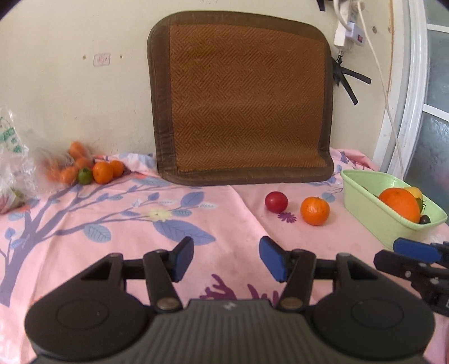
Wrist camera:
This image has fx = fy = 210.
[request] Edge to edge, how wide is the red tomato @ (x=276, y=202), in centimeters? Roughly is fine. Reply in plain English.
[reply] roughly 3cm
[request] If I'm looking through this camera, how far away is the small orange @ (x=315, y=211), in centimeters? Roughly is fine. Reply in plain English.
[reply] Somewhere near 24cm.
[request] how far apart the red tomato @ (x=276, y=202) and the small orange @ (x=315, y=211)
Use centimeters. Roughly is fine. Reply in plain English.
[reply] Best guess: 5cm.
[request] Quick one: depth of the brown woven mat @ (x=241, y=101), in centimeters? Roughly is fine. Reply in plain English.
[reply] Depth: 36cm.
